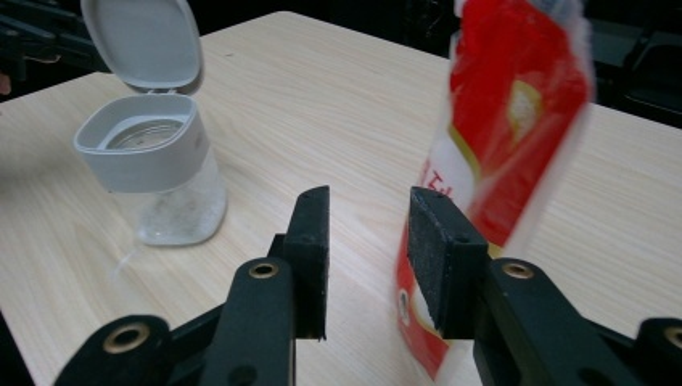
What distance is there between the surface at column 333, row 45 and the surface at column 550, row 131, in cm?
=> 53.9cm
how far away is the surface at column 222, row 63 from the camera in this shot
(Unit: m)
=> 0.549m
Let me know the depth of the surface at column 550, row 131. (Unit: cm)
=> 11.6cm
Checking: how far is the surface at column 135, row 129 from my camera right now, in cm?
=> 27.3cm
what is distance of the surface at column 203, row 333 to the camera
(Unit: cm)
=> 6.6cm
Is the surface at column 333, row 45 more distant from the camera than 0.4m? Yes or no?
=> yes
